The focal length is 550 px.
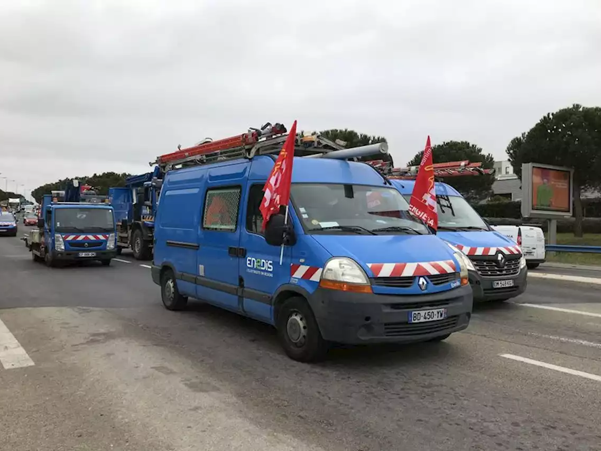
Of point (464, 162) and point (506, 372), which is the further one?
point (464, 162)

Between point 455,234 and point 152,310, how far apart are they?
17.1ft

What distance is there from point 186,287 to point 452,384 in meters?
4.52

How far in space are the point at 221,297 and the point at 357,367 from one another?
7.77ft

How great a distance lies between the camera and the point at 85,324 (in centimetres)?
780

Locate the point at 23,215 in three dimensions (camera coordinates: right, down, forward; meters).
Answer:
(-39.78, -1.37, 78.54)

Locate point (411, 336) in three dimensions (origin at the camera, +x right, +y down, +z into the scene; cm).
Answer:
(110, 110, 543)

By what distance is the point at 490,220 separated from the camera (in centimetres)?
3347

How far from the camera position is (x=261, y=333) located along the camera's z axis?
7.12 meters

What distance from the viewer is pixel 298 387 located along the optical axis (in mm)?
4984

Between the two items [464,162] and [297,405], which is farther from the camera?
[464,162]

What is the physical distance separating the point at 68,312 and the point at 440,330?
20.0ft

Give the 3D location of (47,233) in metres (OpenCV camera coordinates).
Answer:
(-8.01, 0.25, 17.31)

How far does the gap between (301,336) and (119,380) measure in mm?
1833

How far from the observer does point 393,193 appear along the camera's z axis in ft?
22.6

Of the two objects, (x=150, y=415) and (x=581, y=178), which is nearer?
(x=150, y=415)

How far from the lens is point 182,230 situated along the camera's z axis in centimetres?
834

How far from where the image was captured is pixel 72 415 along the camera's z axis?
4335 mm

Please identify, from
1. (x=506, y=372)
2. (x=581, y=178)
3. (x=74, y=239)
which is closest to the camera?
(x=506, y=372)

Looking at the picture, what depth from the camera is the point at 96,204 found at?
710 inches

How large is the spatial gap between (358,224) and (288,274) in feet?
3.14

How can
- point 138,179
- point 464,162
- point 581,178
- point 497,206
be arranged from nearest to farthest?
point 464,162 < point 138,179 < point 581,178 < point 497,206

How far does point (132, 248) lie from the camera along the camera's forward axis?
20.9 m
